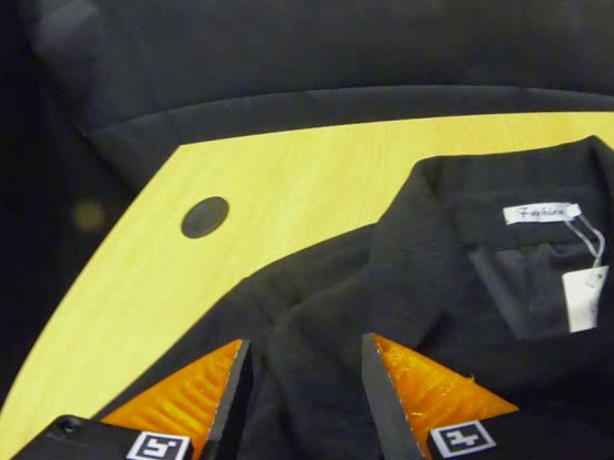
Which is closest to the camera between the collar at pixel (534, 175) and point (91, 267)?
The collar at pixel (534, 175)
Point (154, 63) vs the shoulder cloth at pixel (314, 317), which is nearer the lens?
The shoulder cloth at pixel (314, 317)
Estimate how far from the lens point (46, 248) is.
Approx. 60.0 cm
